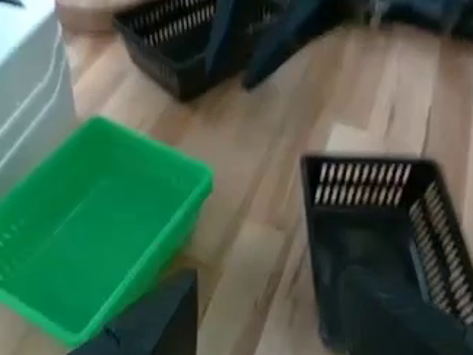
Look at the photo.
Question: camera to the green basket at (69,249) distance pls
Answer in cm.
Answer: about 38.4 cm

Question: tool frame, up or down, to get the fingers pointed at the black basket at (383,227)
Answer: down

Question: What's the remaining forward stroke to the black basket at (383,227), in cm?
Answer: about 28.9 cm

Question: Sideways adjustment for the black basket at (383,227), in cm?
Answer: 12.1 cm right

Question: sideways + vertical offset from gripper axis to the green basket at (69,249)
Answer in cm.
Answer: 14.4 cm left; 10.6 cm down

